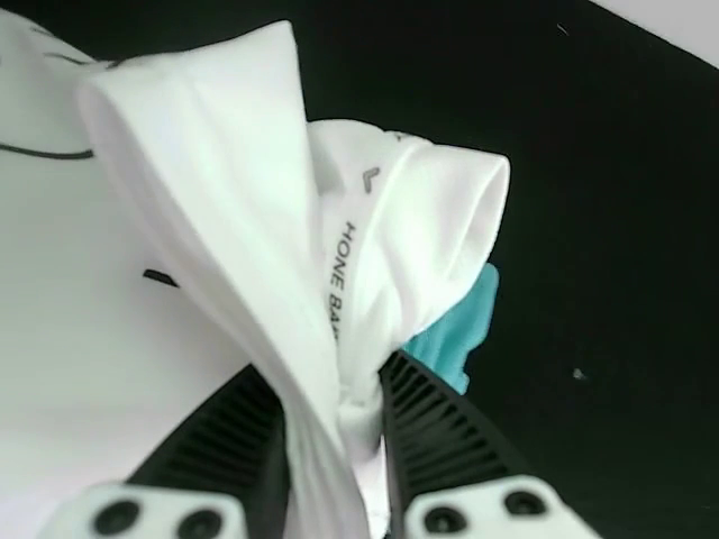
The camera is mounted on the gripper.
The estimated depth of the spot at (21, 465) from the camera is 18.7 cm.
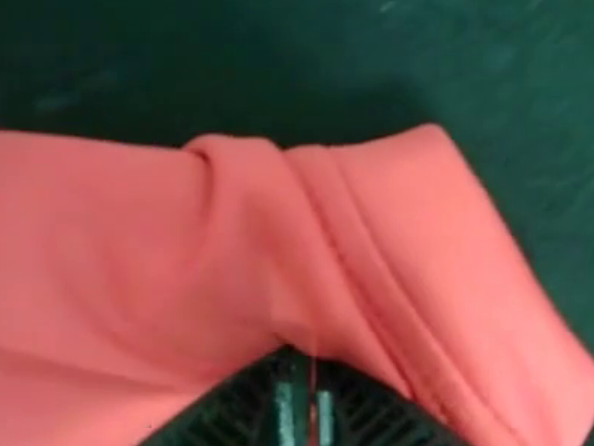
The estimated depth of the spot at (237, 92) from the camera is 12.5 cm.
